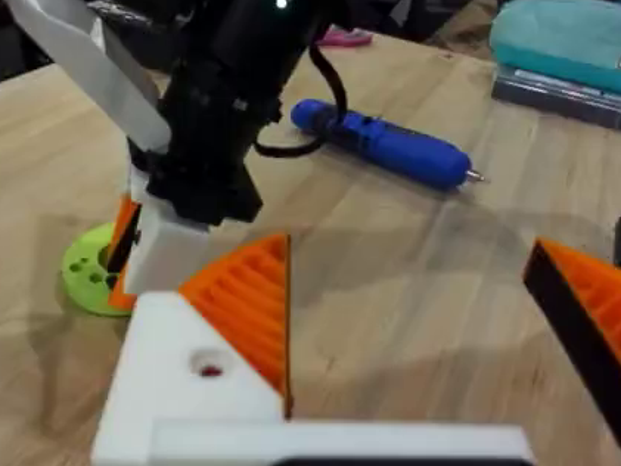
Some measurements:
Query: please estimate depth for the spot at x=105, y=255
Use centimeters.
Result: Around 39.5 centimeters.
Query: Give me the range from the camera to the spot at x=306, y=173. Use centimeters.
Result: I'd say 55.6 centimeters.
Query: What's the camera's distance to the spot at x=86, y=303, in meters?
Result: 0.362 meters.
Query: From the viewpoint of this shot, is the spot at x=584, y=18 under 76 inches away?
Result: yes
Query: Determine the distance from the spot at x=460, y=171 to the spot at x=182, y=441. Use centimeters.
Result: That's roughly 48.5 centimeters.
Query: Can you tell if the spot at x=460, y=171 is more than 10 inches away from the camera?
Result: yes
